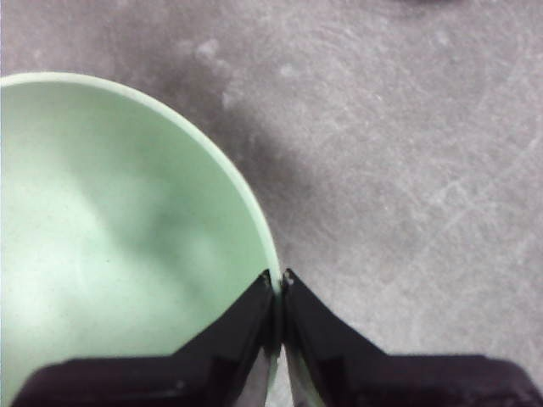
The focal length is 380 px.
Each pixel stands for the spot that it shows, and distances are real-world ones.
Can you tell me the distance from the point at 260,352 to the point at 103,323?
0.100 meters

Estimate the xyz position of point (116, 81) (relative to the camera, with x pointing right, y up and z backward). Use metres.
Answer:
(-0.091, 0.069, -0.219)

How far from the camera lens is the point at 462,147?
0.200 metres

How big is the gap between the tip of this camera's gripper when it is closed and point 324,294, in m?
0.074

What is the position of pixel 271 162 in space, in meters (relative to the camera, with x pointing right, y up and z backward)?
(-0.004, 0.023, -0.208)

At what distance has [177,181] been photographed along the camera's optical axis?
6.11 inches

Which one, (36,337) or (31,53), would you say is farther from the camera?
(31,53)

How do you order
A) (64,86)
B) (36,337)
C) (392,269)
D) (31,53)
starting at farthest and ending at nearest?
(31,53)
(392,269)
(36,337)
(64,86)

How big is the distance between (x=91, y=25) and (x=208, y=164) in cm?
14.6

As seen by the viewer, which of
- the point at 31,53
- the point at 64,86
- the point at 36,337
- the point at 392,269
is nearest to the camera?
the point at 64,86

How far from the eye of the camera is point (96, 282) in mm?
167

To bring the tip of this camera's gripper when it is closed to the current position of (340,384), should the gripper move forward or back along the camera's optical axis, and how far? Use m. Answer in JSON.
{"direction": "back", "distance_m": 0.077}

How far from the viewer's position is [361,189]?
7.98 inches

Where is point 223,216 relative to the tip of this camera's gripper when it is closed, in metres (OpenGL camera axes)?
(-0.021, 0.022, -0.019)

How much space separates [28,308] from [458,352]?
0.196 m

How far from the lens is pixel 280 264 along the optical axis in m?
0.203

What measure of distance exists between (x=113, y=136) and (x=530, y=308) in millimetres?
206

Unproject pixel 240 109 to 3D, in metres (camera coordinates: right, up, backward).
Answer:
(-0.021, 0.052, -0.212)

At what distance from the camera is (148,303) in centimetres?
16.7

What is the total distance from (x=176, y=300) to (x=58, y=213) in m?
0.061

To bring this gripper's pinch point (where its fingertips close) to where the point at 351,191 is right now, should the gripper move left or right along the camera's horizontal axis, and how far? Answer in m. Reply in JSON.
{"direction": "right", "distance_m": 0.039}

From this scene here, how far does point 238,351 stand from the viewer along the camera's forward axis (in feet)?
0.261

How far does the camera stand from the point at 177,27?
8.61 inches

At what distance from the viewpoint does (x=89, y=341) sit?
162 millimetres

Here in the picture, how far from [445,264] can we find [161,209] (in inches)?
5.55

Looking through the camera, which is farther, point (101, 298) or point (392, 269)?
point (392, 269)
